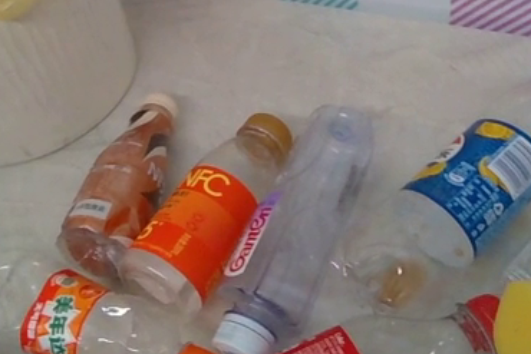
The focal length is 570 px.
If you trim the photo inward from its left edge, which gets cut off first, the orange-capped bottle @ (98, 331) or the orange NFC bottle @ (200, 215)?

The orange-capped bottle

Would a hand coming straight in from the left edge of the frame pass the orange-capped bottle @ (98, 331)'s horizontal position before reaching the orange NFC bottle @ (200, 215)'s?

Yes

If this image were a map with north pointing down, which of the orange NFC bottle @ (200, 215) or the orange-capped bottle @ (98, 331) would lie further north?

The orange-capped bottle

Trimming the image upward from its lower edge, which of the blue-labelled bottle @ (477, 178) or the orange-capped bottle @ (98, 331) is the last to be trimmed off?

The blue-labelled bottle

